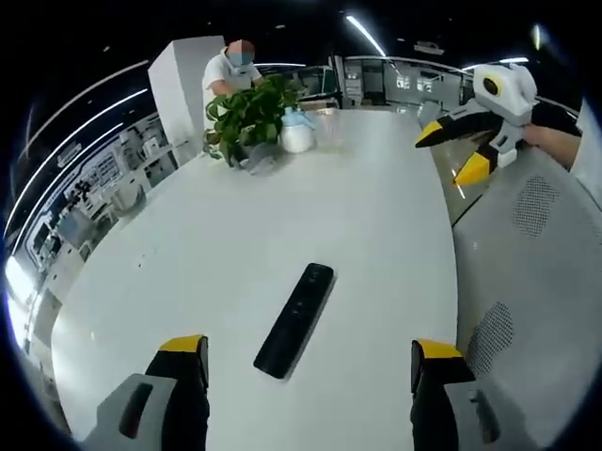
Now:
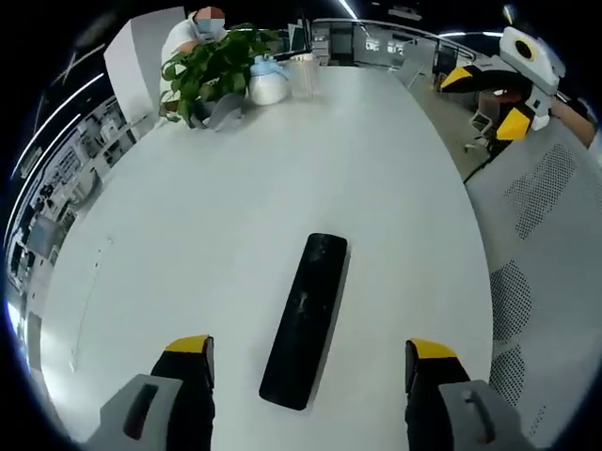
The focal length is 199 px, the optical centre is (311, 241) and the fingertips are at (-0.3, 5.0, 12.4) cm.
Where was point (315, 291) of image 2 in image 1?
[306, 301]
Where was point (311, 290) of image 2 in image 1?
[304, 300]
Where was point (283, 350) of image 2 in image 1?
[277, 337]
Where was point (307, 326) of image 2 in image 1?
[298, 323]
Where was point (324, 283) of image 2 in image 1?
[313, 296]
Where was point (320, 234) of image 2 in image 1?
[315, 264]
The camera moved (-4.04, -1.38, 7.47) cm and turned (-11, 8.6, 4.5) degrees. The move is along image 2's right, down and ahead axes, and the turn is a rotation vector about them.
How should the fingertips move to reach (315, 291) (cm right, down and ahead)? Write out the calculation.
Match in image 1: (306, 301)
Lens distortion: small
With the camera's turn undone = (306, 301) rotated by (11, -8.6, -4.5) degrees = (280, 263)
Disparity in x = 280 - 315 = -35 px
Pixels from centre = 280 - 311 = -31 px
Depth = (focal length * move right - pixels from centre * move ahead) / disparity = (199 * (-4.04) - (-31) * 7.47) / (-35) = (-803.96 - (-231.57)) / (-35) = -572.39 / (-35) = 16.4 cm
Right of the camera = (x - centre x) * depth / focal length = (315 - 311) * 16.4 / 199 = 0.3 cm
Down from the camera = (y - centre y) * depth / focal length = (291 - 241) * 16.4 / 199 = 4.1 cm
Offset = (right, down, depth) - fingertips = (0.3, 4.1, 16.4) - (-0.3, 5.0, 12.4) = (0.6, -0.9, 4.0) cm
Would closing now pinch that exact spot? no
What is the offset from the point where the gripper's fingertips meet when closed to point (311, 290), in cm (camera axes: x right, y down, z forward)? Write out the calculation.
Match in image 1: (304, 300)
Lens distortion: small
With the camera's turn undone = (304, 300) rotated by (11, -8.6, -4.5) degrees = (278, 262)
Disparity in x = 278 - 311 = -33 px
Pixels from centre = 278 - 311 = -33 px
Depth = (focal length * move right - pixels from centre * move ahead) / disparity = (199 * (-4.04) - (-33) * 7.47) / (-33) = (-803.96 - (-246.51)) / (-33) = -557.45 / (-33) = 16.9 cm
Right of the camera = (x - centre x) * depth / focal length = (311 - 311) * 16.9 / 199 = 0.0 cm
Down from the camera = (y - centre y) * depth / focal length = (290 - 241) * 16.9 / 199 = 4.2 cm
Offset = (right, down, depth) - fingertips = (0.0, 4.2, 16.9) - (-0.3, 5.0, 12.4) = (0.3, -0.8, 4.5) cm
Would closing now pinch that exact spot? no
